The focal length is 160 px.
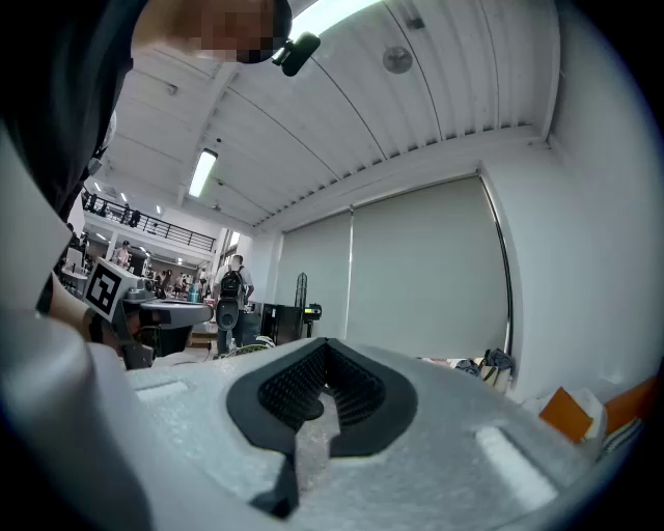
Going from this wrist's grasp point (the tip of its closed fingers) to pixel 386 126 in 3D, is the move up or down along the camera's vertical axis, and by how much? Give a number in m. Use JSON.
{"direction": "up", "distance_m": 1.467}

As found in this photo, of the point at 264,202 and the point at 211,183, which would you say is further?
the point at 264,202

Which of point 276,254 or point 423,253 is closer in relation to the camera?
point 423,253

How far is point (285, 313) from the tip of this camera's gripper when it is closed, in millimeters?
1838

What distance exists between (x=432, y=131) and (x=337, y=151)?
1106 millimetres

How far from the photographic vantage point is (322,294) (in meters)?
2.229

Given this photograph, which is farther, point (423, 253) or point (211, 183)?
point (211, 183)

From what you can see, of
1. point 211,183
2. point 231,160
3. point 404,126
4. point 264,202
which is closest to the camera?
point 404,126

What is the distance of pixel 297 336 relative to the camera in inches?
61.93

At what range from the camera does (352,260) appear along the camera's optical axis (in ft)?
6.742

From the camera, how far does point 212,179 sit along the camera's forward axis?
2.066 m

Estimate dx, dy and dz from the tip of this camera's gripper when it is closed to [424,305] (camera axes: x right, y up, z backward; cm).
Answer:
(96.2, -38.6, -128.8)

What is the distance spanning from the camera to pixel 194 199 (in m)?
2.517

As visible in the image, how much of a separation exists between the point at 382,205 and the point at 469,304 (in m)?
1.519

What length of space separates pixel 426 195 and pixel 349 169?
1.058m

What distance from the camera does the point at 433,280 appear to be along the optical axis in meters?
1.397

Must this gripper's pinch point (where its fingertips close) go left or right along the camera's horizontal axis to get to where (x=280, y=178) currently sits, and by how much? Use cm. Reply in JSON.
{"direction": "left", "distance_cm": 72.4}

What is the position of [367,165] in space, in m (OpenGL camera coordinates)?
(0.508, 1.263, -1.842)

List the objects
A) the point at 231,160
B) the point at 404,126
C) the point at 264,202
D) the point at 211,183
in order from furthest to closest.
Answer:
the point at 264,202 > the point at 211,183 > the point at 231,160 > the point at 404,126

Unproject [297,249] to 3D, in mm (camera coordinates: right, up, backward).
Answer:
(-585, 223, -2838)

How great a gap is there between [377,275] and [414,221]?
2.509 ft

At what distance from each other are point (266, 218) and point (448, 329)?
12.144ft

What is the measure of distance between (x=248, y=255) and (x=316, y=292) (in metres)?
2.504

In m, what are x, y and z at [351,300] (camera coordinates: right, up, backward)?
(0.277, -0.486, -1.922)

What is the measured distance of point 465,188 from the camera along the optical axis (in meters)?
1.325

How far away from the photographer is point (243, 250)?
413.4 centimetres

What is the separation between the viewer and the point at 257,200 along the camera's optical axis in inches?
106.41
